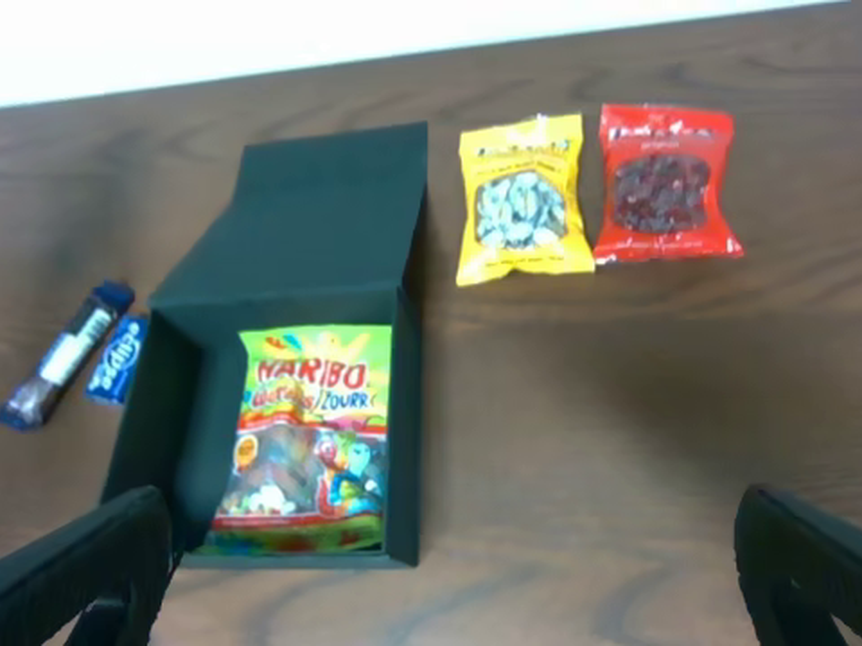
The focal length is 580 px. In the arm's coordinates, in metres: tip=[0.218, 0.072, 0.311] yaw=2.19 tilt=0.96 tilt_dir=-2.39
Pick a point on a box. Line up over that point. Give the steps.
Box: pixel (299, 259)
Going straight down, the gripper lands at: (536, 619)
Gap right in the picture ≈ -0.165 m
Gap up in the picture ≈ 0.249 m
Picture right, in the arm's axes = (cos(yaw), sin(yaw)) = (cos(2.19), sin(2.19)) = (-0.580, 0.814)
Picture up, in the arm's axes = (-sin(yaw), cos(yaw)) = (-0.814, -0.580)
Move = gap right × picture right + gap up × picture up = -0.165 × (-0.580, 0.814) + 0.249 × (-0.814, -0.580) = (-0.107, -0.279) m
Target = tip + move = (0.218, 0.072) + (-0.107, -0.279) = (0.111, -0.207) m
Distance to move = √((-0.107)² + (-0.279)²) = 0.299 m
Lined up before the move (within 0.02 m)? 0.299 ≥ 0.02, so no
